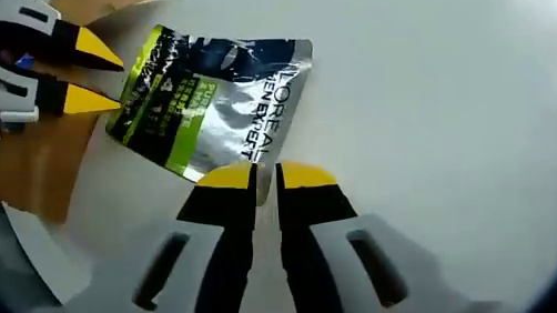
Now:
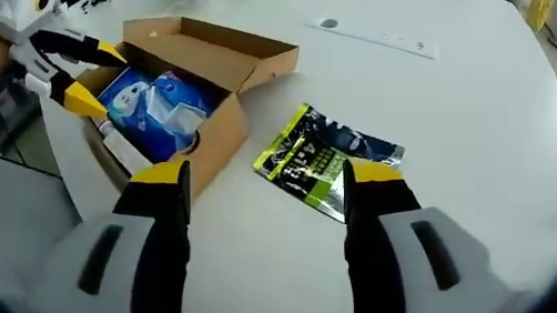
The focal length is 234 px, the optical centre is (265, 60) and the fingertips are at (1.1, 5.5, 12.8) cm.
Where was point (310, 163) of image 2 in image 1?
[167, 105]
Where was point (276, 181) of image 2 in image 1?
[132, 145]
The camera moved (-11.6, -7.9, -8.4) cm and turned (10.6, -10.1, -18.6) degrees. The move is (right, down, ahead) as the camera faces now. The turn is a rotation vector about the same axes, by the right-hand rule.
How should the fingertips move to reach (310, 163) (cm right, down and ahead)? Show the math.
In image 1: (167, 105)
Lens distortion: too large to triangulate
Depth by eye ≈ 26.2 cm
Right of the camera ≈ 5.5 cm
Down from the camera ≈ 12.7 cm
From the fingertips = (right, down, depth) − fingertips = (5.5, 12.7, 26.2) − (1.1, 5.5, 12.8) = (4.4, 7.2, 13.4) cm
Between the fingers? no
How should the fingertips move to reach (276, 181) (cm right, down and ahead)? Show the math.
In image 1: (132, 145)
Lens distortion: too large to triangulate
Depth by eye ≈ 25.1 cm
Right of the camera ≈ 1.4 cm
Down from the camera ≈ 14.4 cm
From the fingertips = (right, down, depth) − fingertips = (1.4, 14.4, 25.1) − (1.1, 5.5, 12.8) = (0.3, 8.9, 12.3) cm
Between the fingers? no
